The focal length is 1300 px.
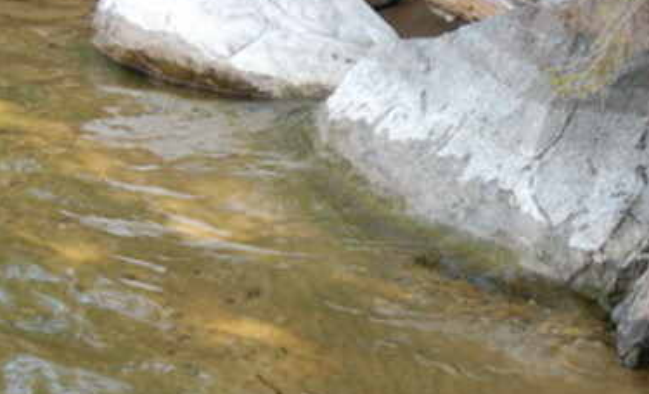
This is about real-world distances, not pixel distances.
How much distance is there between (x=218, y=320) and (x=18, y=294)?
76 cm

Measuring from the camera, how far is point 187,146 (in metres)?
6.64

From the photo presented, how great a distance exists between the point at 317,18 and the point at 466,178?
7.10ft

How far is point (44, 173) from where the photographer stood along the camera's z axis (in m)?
6.06

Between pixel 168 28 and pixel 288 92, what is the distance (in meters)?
0.83

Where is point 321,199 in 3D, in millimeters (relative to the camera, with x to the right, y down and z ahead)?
(-15, 12, 6039)

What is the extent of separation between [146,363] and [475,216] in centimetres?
175

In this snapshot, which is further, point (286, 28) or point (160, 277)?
point (286, 28)

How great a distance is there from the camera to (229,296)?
5.07m

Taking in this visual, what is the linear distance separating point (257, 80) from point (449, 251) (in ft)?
7.34

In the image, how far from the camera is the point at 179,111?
23.5ft

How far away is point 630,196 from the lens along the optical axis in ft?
17.7

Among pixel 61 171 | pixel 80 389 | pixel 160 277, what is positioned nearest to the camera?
pixel 80 389

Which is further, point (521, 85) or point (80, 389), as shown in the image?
point (521, 85)

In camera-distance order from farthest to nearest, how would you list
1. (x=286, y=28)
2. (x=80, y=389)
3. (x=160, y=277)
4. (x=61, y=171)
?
(x=286, y=28) > (x=61, y=171) > (x=160, y=277) > (x=80, y=389)

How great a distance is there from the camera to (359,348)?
4796mm

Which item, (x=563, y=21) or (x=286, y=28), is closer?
(x=563, y=21)

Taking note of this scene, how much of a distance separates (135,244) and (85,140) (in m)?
1.27

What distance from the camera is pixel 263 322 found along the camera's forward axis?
16.1ft

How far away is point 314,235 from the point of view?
570 centimetres

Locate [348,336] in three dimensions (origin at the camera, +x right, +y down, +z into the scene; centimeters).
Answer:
(9, 52, 488)

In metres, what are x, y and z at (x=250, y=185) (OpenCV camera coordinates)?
(-0.35, -0.05, 6.19)

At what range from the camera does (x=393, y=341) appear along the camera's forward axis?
4870 mm
